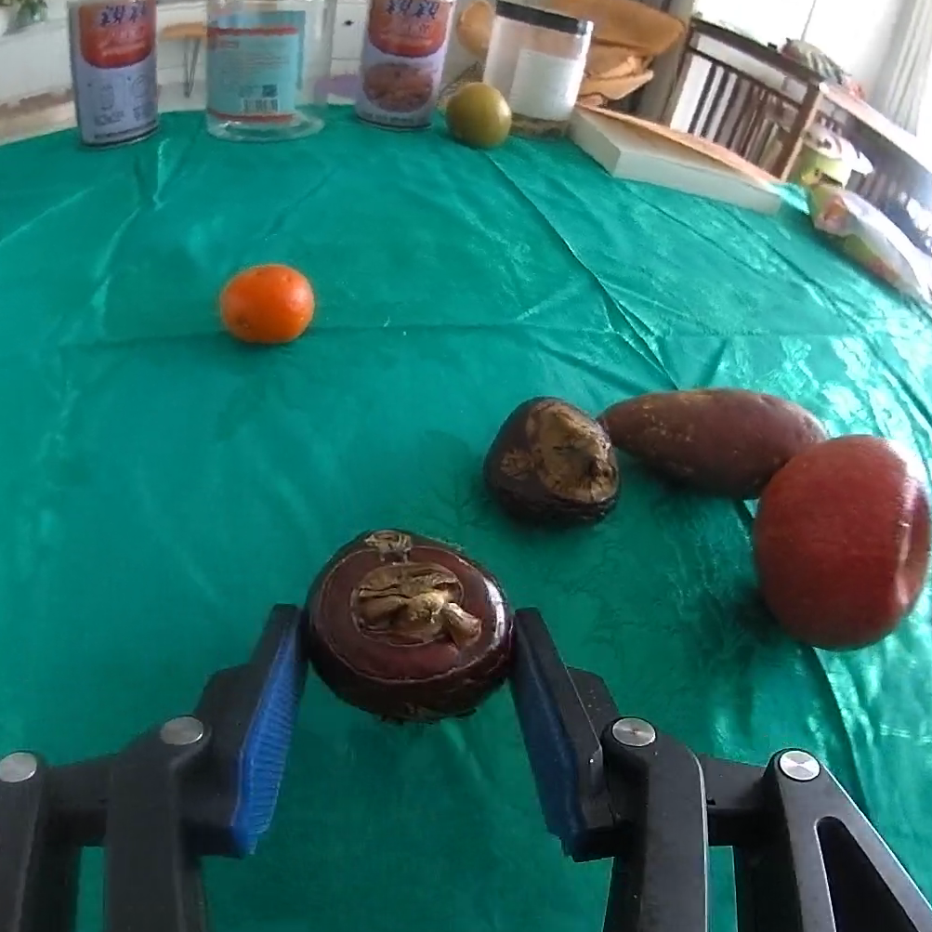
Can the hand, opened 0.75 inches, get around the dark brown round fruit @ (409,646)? no
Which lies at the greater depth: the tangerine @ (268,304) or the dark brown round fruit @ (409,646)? the tangerine
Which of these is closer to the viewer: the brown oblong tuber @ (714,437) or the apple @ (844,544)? the apple
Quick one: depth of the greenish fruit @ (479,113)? 35.2 centimetres
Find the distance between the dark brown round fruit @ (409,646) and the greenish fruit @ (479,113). 38.6 centimetres
